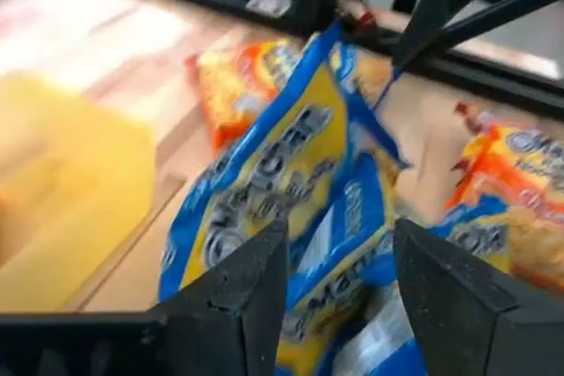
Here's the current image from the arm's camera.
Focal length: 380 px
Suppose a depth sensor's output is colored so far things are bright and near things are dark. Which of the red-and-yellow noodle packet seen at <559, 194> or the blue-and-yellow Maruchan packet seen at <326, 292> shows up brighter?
The red-and-yellow noodle packet
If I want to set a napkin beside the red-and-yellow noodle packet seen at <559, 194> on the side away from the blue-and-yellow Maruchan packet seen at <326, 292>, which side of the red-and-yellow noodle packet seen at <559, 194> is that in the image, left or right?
Right
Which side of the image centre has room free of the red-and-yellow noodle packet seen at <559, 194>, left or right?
Left
